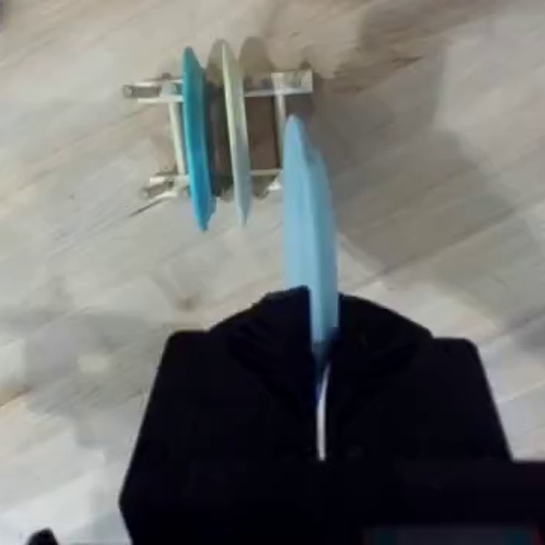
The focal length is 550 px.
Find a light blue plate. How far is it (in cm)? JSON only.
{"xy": [194, 77], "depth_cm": 31.9}
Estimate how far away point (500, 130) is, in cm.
40.9
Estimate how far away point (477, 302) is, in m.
0.445
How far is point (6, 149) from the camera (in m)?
0.425
